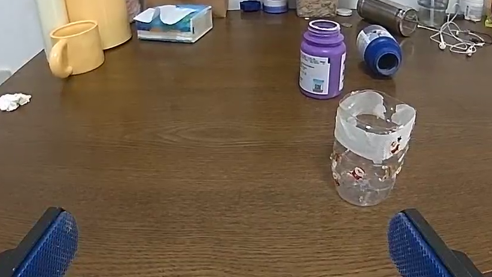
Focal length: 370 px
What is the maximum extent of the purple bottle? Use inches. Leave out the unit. 4.2
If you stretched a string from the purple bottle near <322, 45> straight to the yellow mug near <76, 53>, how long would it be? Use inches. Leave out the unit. 16.6
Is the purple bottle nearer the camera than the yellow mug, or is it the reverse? purple bottle
